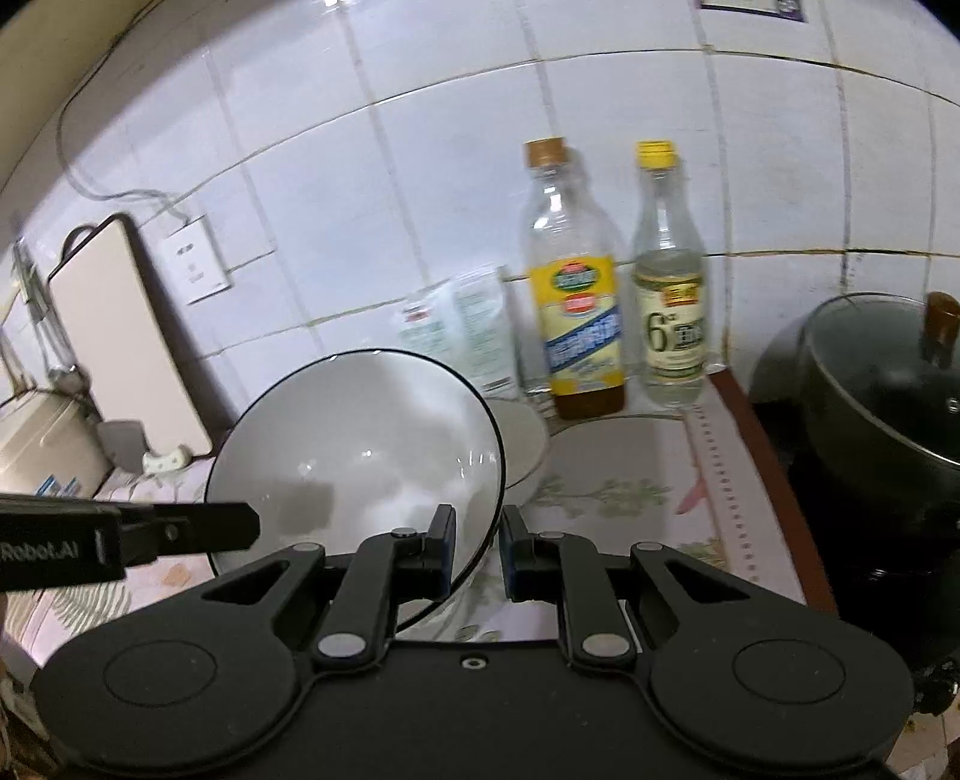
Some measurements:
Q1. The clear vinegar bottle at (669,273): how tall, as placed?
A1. It's 9.3 inches tall.

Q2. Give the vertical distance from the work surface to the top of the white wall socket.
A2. Its top is 11.4 inches up.

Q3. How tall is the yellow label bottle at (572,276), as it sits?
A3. It stands 9.7 inches high.

